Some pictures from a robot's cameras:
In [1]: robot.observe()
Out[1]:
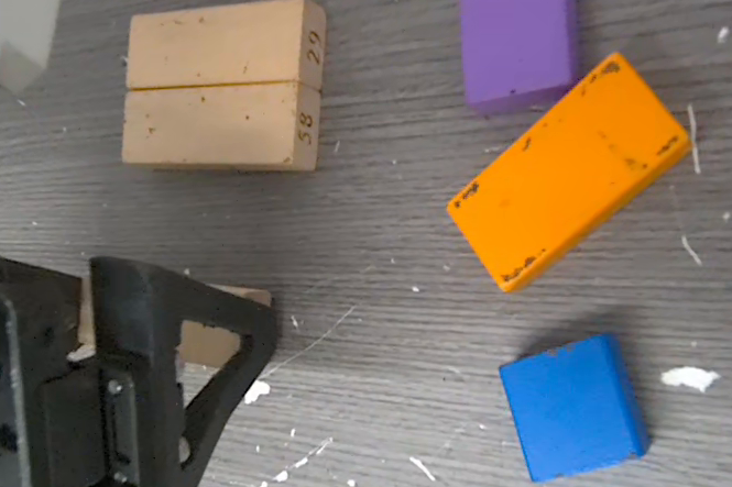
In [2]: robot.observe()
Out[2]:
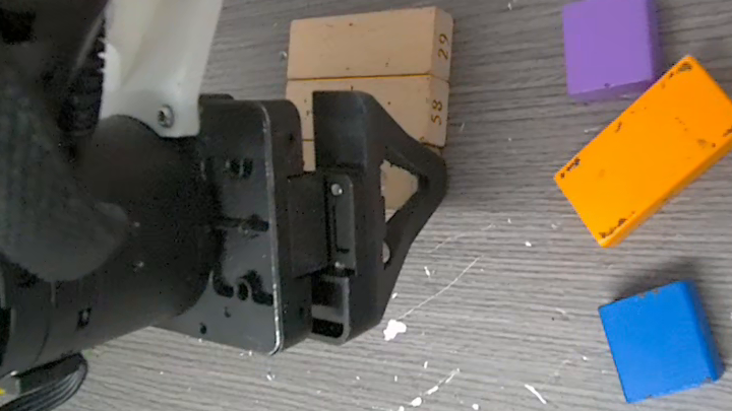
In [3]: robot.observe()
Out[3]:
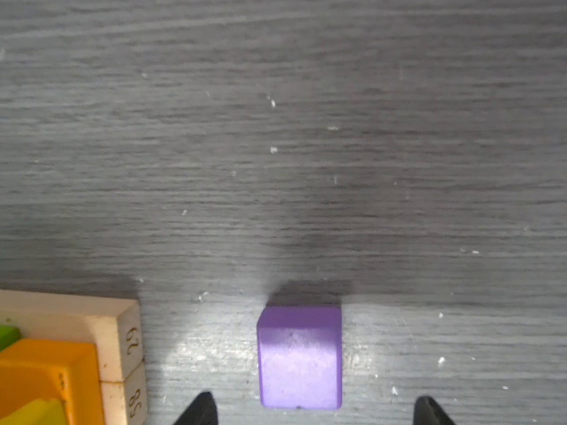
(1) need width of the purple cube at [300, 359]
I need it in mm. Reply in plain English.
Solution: My estimate is 29 mm.
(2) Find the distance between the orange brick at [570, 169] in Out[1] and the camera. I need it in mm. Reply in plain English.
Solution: I'd estimate 190 mm.
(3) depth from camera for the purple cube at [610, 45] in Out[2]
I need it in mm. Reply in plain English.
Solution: Estimated at 226 mm.
